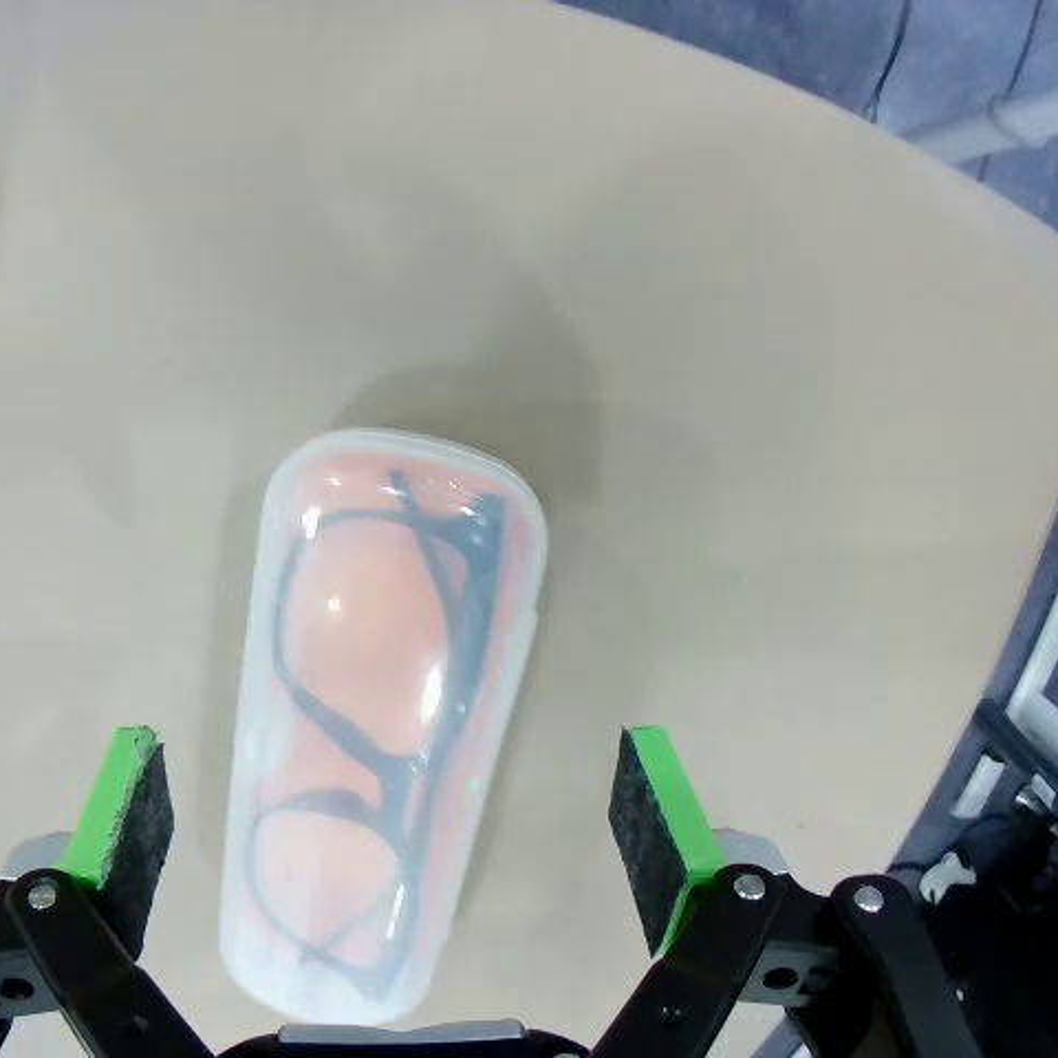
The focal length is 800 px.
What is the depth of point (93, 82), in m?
0.16
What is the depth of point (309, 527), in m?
0.19
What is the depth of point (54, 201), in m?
0.17
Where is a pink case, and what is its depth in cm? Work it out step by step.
Location: (393, 664)
Opposite edges: (238, 707), (497, 751)
Apparent size = √((497 − 238)² + (751 − 707)²) = 263 px
Real size ≈ 7.0 cm
Depth = focal length × real size ÷ apparent size = 800 × 7.0 ÷ 263 = 21.3 cm
